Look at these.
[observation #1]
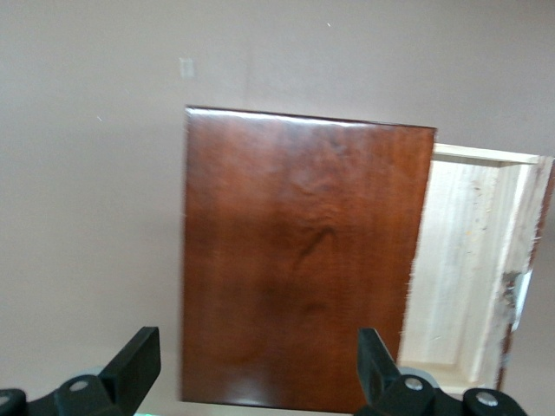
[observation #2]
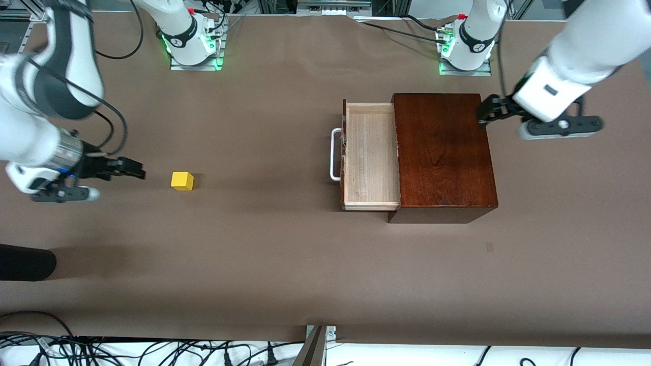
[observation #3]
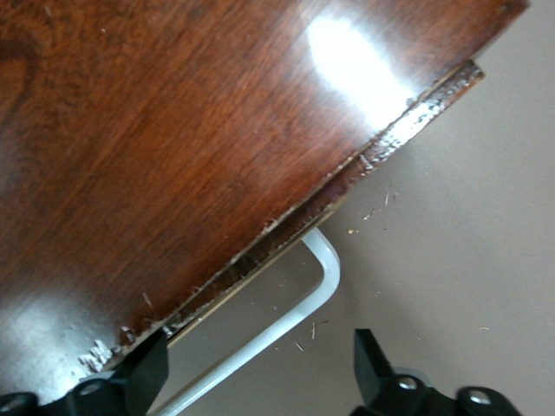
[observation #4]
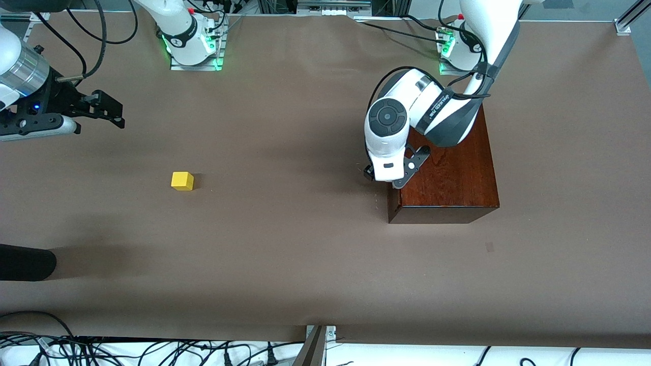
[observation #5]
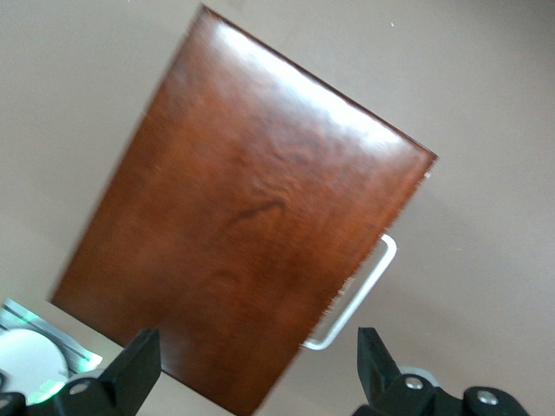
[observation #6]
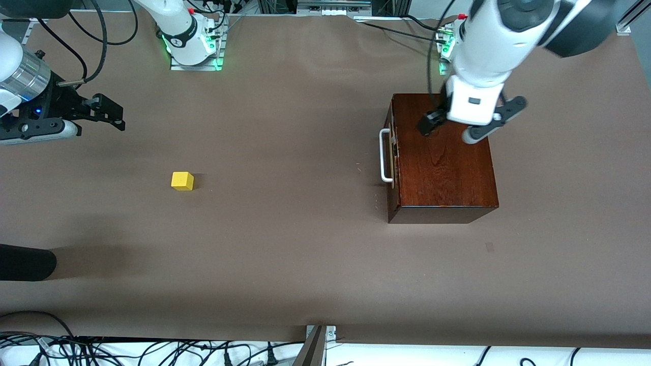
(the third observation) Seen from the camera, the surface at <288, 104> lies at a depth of 99mm.
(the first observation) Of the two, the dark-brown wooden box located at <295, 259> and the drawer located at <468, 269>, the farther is the drawer.
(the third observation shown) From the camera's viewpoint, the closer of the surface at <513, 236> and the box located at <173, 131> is the box located at <173, 131>.
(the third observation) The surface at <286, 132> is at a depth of 100mm.
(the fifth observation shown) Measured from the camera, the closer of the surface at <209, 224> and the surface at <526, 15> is the surface at <209, 224>.
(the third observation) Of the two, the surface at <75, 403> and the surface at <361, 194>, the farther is the surface at <361, 194>.
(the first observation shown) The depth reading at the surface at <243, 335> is 385mm.
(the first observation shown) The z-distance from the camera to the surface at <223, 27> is 517mm.
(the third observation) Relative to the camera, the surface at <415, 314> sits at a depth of 302mm.
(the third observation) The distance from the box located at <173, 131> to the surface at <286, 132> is 37mm.
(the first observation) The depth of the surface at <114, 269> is 591mm.
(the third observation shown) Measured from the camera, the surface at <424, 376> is 305mm away.
